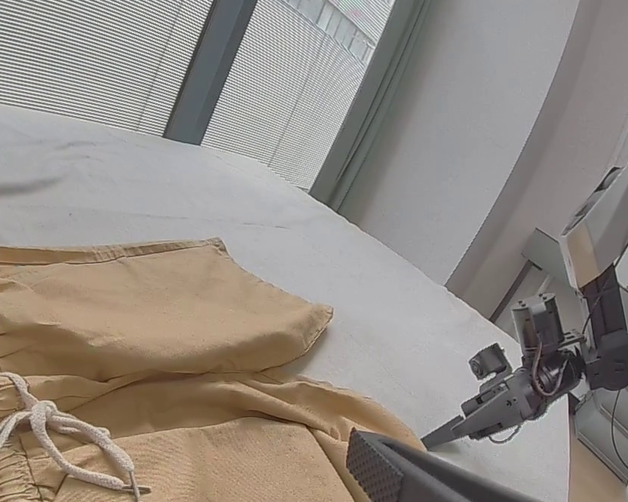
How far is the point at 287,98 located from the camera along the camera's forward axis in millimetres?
1805

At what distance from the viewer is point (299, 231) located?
99.2 cm

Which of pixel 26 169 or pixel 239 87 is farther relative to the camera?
pixel 239 87

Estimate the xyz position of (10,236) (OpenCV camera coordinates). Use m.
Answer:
(-0.331, -0.017, 0.344)

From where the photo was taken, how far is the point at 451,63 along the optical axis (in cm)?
202.6

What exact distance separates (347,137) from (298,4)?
0.762 m

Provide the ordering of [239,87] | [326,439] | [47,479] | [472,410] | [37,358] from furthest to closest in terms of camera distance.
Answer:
1. [239,87]
2. [472,410]
3. [326,439]
4. [37,358]
5. [47,479]

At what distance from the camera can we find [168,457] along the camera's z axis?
0.784 feet

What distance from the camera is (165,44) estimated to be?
1240 mm

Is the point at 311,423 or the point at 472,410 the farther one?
the point at 472,410

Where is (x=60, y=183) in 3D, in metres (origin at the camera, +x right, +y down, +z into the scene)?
(-0.400, -0.114, 0.534)

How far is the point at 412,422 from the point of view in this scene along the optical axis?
1.586ft

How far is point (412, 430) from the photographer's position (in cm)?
46.8

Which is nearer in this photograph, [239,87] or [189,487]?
[189,487]

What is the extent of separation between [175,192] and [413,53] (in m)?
1.832

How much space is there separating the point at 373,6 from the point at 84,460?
232.6 centimetres

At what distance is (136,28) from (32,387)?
1.315m

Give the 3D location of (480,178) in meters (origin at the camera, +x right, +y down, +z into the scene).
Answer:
(0.854, -0.352, 2.025)

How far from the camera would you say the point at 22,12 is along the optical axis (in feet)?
2.546

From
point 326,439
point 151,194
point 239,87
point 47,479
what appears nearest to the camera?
point 47,479

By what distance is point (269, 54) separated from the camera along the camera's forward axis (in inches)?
62.44

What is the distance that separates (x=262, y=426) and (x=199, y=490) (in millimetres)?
102

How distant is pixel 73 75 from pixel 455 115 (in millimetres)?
1814
